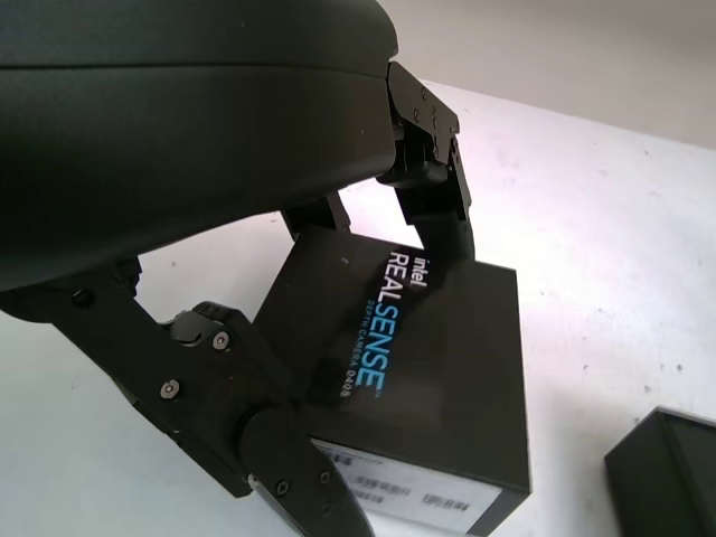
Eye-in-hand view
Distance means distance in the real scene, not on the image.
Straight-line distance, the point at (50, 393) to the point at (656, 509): 18 centimeters.
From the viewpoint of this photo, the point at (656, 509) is 12 centimeters away.
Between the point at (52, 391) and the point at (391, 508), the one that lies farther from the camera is the point at (52, 391).
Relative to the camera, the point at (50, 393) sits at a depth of 14 centimeters.
